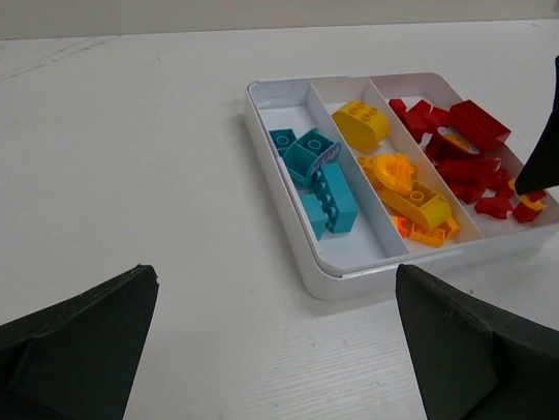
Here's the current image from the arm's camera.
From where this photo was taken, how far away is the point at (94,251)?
35.8 centimeters
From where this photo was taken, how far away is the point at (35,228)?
36.8 centimeters
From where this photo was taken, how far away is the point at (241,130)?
48.0 centimeters
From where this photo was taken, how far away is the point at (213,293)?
34.3 centimeters
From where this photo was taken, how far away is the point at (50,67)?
52.1 centimeters
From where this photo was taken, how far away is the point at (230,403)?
28.8 centimeters
